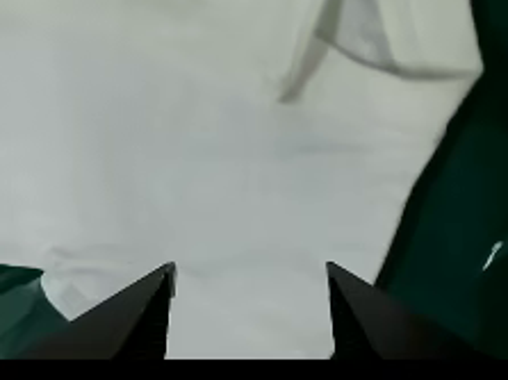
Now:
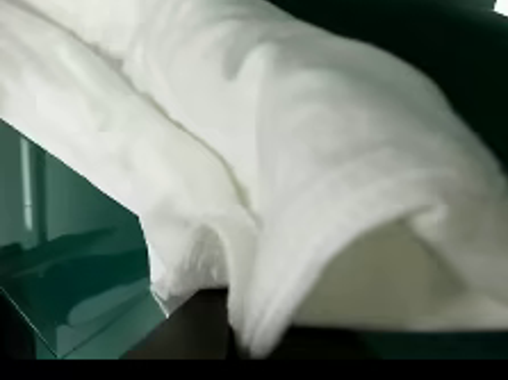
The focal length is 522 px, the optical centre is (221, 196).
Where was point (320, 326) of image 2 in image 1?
on the gripper
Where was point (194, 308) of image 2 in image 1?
on the gripper
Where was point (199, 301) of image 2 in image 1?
on the gripper
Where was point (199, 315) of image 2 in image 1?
on the gripper
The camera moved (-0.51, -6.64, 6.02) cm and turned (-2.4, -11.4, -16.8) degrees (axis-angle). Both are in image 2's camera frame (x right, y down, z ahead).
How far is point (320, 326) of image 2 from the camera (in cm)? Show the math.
Match in image 1: it moves with the camera, so can't triangulate
Depth ≈ 11.6 cm
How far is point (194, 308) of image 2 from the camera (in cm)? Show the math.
Match in image 1: it moves with the camera, so can't triangulate
Depth ≈ 12.9 cm
